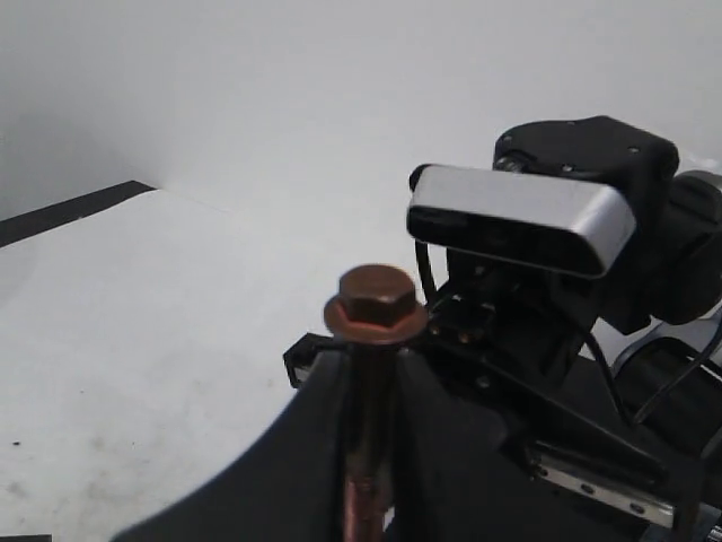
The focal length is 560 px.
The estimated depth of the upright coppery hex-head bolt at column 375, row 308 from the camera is 9.9cm.
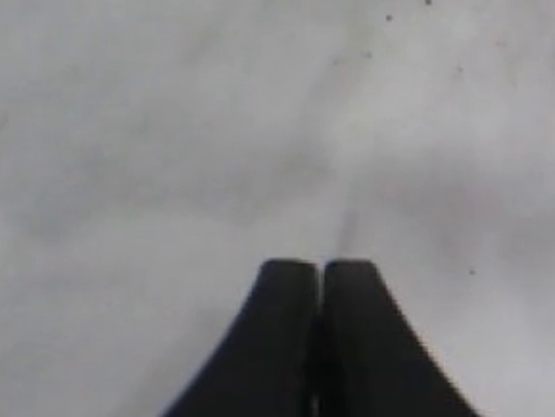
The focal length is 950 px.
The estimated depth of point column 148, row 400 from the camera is 14.9cm.
